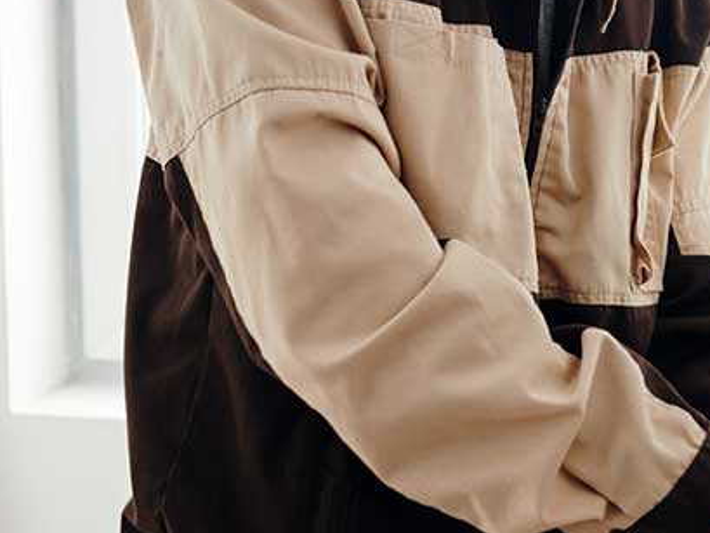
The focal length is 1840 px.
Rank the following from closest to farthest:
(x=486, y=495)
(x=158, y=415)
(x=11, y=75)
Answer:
(x=486, y=495) → (x=158, y=415) → (x=11, y=75)

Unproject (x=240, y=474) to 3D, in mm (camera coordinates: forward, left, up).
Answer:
(1362, 82, -151)

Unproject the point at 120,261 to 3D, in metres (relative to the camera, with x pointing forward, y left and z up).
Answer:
(2.51, 0.31, 0.01)

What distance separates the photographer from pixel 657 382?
53.2 inches

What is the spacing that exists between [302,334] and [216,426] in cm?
22

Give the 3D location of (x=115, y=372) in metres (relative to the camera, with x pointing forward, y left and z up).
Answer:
(2.54, 0.32, -0.14)

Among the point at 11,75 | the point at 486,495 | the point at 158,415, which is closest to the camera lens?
the point at 486,495

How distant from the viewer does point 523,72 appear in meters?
1.40

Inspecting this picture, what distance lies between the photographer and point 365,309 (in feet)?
3.87

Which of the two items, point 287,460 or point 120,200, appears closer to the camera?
point 287,460

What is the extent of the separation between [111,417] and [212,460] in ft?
3.32

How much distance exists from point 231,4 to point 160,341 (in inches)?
12.2

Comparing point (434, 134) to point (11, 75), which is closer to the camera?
point (434, 134)

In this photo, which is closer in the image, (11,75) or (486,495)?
(486,495)

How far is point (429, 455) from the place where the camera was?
1179 mm

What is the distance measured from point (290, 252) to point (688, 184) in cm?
52

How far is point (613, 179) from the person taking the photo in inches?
56.6

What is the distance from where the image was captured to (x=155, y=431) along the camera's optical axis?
1.40 metres

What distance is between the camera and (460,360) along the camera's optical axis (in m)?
1.17

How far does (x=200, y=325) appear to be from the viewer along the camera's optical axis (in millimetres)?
1403

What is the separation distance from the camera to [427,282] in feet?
3.85

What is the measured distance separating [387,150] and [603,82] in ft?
0.88

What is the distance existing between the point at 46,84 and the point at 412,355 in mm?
1405
